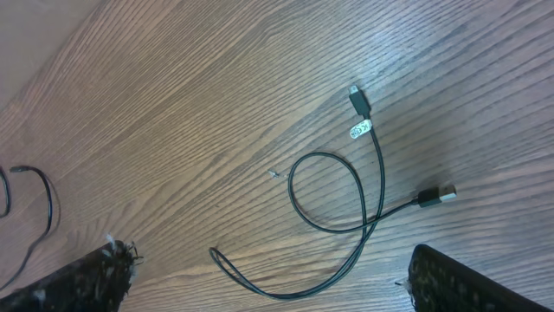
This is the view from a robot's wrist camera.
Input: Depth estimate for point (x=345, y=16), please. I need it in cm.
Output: 25.8cm
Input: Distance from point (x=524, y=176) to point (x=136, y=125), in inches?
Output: 16.7in
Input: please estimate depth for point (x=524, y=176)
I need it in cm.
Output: 22.6cm
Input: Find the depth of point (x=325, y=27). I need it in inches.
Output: 10.5in
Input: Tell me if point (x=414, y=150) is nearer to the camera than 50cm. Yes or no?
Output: yes
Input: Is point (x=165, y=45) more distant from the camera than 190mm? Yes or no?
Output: yes
